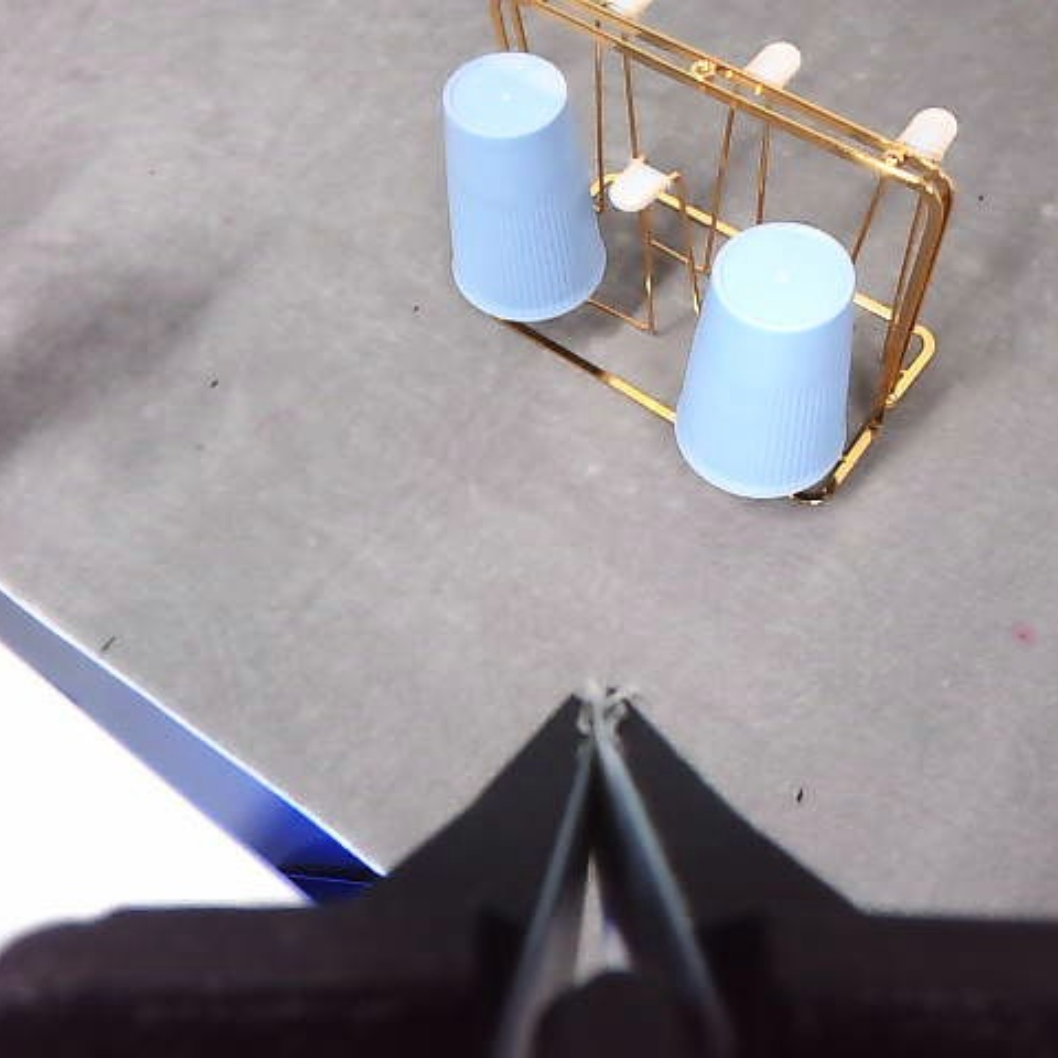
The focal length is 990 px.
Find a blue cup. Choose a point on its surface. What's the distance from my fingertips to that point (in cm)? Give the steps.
Where the fingertips would meet: pixel (605, 717), depth ≈ 13.4 cm
Blue cup: pixel (527, 243), depth ≈ 47.0 cm
Forward = object depth − fingertip depth = 47.0 − 13.4 = 33.6 cm
Right of the fingertips ≈ -3.7 cm
Down from the fingertips ≈ -16.0 cm
Straight-line distance = √(forward² + right² + down²) = √(33.6² + (-3.7)² + (-16.0)²) = 37.4 cm
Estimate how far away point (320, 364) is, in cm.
56.2
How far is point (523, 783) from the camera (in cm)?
10.1
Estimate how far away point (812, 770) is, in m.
0.450
